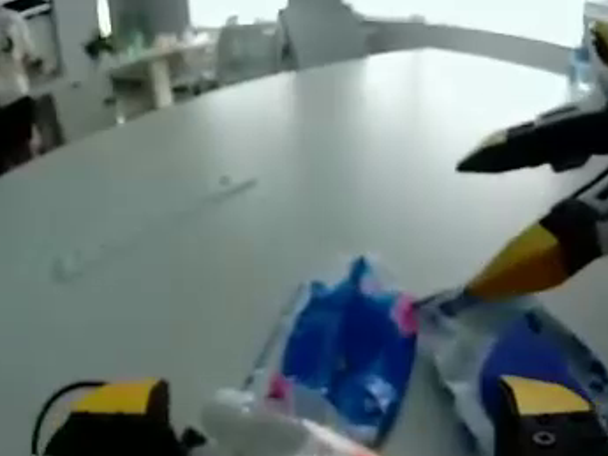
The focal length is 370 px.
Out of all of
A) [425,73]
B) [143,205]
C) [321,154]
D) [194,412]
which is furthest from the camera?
[425,73]

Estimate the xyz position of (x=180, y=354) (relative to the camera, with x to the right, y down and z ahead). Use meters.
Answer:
(-0.100, 0.101, 0.277)

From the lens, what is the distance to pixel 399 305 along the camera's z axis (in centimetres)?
28.9

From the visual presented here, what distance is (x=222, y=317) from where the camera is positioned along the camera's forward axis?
31.0 cm

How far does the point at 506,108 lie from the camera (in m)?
0.80

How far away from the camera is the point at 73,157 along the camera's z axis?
0.72 metres

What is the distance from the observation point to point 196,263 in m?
0.38

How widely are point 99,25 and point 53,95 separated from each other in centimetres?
300.2

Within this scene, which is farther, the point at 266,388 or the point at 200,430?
the point at 266,388

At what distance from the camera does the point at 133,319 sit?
31.1cm

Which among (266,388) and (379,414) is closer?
(379,414)

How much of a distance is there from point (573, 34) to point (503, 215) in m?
1.96

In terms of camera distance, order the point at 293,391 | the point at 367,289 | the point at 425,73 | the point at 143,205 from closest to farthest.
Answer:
the point at 293,391 → the point at 367,289 → the point at 143,205 → the point at 425,73

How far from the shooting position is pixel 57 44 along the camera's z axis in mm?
3961

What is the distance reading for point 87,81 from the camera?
2.45m

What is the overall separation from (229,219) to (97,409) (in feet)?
1.22

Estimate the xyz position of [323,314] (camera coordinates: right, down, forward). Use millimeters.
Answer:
(14, 63, 270)

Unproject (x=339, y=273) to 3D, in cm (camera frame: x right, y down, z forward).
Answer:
(3.3, 4.3, 34.7)

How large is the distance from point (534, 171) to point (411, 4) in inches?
86.58

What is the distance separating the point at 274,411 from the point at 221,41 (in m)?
2.70

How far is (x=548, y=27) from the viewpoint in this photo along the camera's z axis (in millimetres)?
1556

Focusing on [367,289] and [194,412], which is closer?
[194,412]

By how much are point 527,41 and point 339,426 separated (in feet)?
7.37
